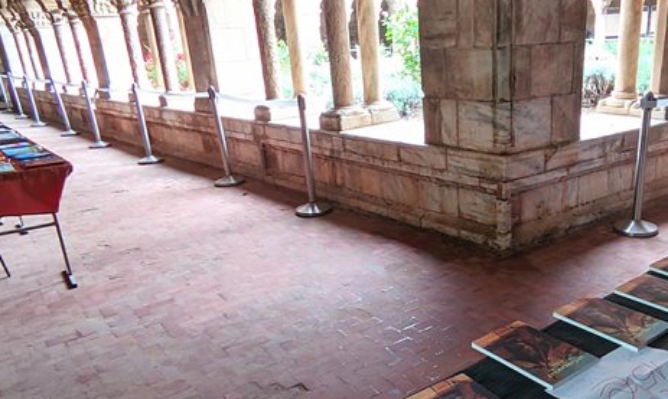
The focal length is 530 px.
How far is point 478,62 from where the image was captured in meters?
3.97

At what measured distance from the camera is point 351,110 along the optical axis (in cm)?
578

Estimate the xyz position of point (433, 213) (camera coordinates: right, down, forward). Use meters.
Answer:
(0.92, 0.13, 4.75)

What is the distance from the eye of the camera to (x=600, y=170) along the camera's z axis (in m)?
4.46

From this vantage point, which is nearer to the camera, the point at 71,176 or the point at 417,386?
the point at 417,386

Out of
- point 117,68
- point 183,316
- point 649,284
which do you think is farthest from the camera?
point 117,68

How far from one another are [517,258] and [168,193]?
4660mm

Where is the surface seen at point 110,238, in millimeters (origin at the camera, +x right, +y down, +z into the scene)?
(-2096, 377, 5738)

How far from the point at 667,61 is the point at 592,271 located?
2.83m

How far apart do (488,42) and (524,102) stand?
0.54m

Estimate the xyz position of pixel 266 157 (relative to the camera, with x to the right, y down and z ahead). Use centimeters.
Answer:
(-78, -53, 699)

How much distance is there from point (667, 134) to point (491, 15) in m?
2.41

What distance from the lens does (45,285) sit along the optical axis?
481cm

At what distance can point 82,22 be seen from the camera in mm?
12058

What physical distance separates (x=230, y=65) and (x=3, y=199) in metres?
4.20

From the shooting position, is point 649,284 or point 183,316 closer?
point 649,284

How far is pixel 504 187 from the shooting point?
398 cm

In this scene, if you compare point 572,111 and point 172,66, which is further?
point 172,66

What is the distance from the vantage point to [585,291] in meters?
3.39

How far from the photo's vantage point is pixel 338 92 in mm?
5834

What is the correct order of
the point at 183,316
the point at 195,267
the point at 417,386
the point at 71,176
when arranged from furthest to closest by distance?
the point at 71,176, the point at 195,267, the point at 183,316, the point at 417,386

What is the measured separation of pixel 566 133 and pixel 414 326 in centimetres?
213

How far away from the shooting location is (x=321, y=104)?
7646mm
